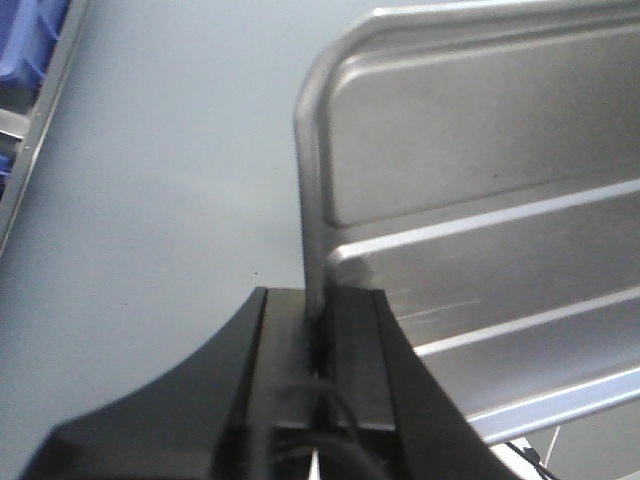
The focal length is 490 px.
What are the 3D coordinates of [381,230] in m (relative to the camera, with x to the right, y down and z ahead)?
(0.019, 0.003, 0.125)

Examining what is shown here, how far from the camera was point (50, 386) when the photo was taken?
3.090ft

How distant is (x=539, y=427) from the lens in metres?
0.17

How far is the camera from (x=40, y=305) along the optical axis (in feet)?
3.11

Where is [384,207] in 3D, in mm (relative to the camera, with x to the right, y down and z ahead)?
(19, -2, 122)

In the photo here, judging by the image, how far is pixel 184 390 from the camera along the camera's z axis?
74 mm

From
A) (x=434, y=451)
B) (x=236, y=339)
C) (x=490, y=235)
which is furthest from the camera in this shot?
(x=490, y=235)

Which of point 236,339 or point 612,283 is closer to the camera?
point 236,339

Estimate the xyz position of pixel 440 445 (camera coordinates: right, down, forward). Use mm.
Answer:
(18, 30, 66)

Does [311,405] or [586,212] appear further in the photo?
[586,212]

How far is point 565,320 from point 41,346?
999mm

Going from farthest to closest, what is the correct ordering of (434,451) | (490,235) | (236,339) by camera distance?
(490,235) > (236,339) > (434,451)

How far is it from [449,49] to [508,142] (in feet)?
0.09

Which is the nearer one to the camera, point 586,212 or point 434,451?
point 434,451

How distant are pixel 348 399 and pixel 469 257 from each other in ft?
0.24

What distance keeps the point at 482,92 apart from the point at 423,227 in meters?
0.04

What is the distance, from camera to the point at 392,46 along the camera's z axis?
0.347 ft

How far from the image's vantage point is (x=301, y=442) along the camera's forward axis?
3.08 inches

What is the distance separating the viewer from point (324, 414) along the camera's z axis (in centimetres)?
7.9

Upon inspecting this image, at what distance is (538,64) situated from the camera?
11.7cm

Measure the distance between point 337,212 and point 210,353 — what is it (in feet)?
0.16

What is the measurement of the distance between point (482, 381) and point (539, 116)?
0.10 metres

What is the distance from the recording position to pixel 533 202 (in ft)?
0.43
